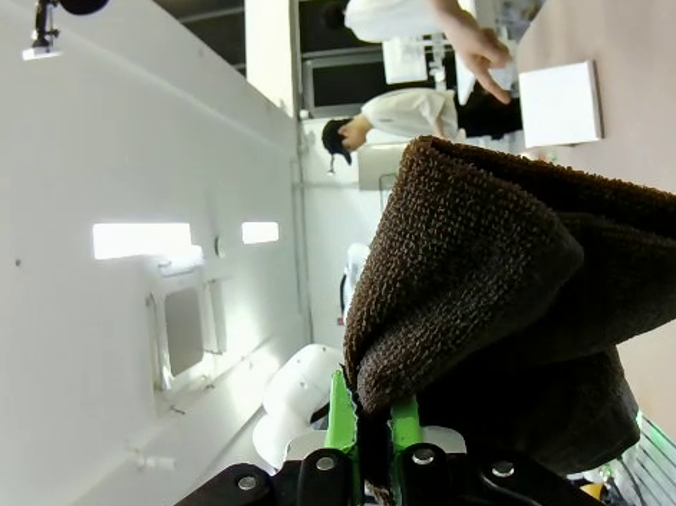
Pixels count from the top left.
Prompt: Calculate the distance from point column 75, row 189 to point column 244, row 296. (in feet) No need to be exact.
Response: 7

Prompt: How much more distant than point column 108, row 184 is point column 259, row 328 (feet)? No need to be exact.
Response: 6

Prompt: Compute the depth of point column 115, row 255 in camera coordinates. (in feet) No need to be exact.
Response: 8

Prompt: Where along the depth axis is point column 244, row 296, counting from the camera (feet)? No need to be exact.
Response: 13

